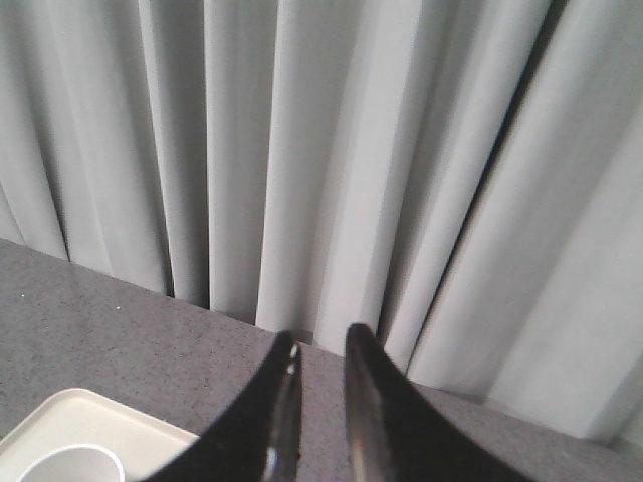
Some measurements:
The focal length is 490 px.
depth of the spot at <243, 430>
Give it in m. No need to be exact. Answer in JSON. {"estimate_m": 0.07}
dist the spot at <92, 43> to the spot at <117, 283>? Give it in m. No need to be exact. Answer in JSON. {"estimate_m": 0.38}
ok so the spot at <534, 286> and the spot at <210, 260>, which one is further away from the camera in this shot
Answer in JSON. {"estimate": "spot at <210, 260>"}
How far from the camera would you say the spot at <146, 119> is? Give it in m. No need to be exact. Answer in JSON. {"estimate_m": 0.68}
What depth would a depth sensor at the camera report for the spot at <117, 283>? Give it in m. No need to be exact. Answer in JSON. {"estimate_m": 0.82}
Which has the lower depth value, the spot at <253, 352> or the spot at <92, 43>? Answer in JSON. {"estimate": "spot at <92, 43>"}
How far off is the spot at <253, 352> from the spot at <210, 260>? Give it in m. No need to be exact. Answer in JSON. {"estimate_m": 0.16}
